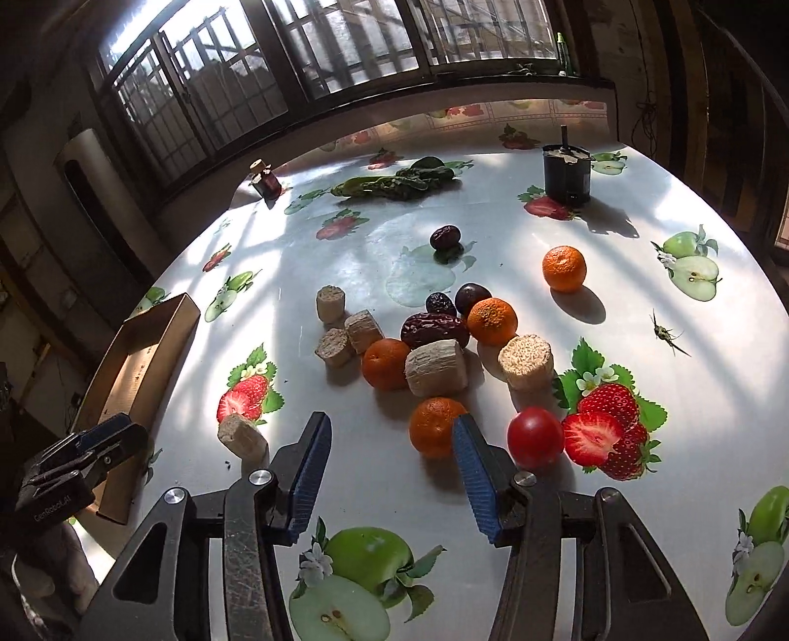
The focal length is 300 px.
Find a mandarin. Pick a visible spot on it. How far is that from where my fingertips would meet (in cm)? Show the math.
Where the fingertips would meet: pixel (392, 423), depth ≈ 12.9 cm
Mandarin: pixel (435, 427), depth ≈ 14.3 cm
Forward = object depth - fingertip depth = 14.3 - 12.9 = 1.4 cm
Right of the fingertips ≈ 2.1 cm
Down from the fingertips ≈ 0.6 cm
Total distance = sqrt(forward^2 + right^2 + down^2) = sqrt(1.4^2 + 2.1^2 + 0.6^2) = 2.6 cm
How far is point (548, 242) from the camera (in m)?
0.240
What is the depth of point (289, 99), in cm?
103.7
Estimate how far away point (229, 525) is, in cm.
5.5
